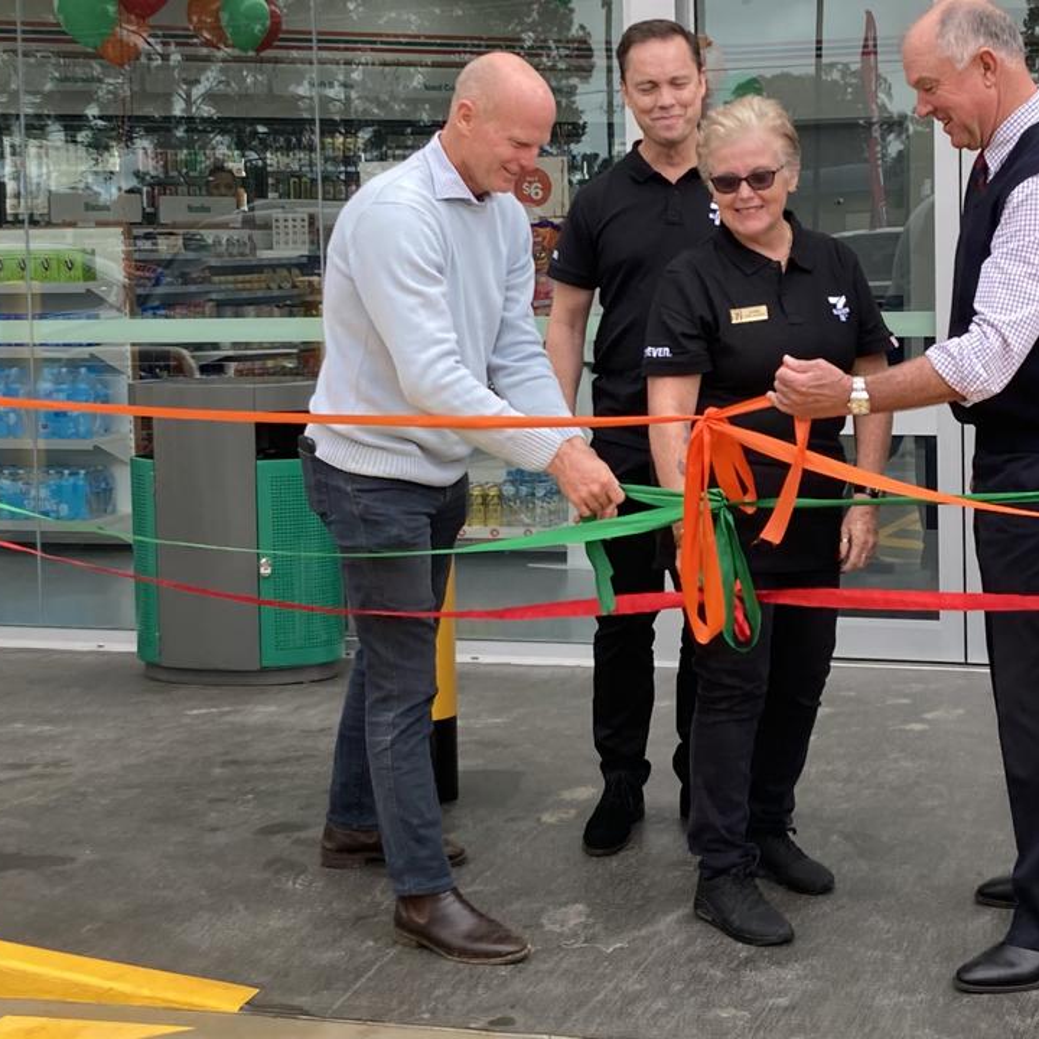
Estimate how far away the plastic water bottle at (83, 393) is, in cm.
810.2
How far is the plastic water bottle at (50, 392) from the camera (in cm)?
818.0
